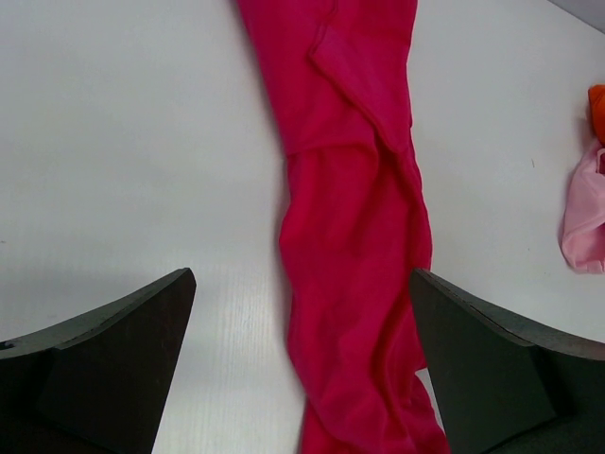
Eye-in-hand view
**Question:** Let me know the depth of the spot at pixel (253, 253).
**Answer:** Around 11.3in.

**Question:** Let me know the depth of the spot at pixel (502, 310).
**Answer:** Around 3.9in.

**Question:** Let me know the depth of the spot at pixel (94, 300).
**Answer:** Around 9.2in.

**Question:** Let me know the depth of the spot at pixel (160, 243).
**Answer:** Around 10.2in.

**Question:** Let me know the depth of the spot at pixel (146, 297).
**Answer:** Around 4.3in.

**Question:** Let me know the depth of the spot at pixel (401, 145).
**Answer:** Around 13.0in.

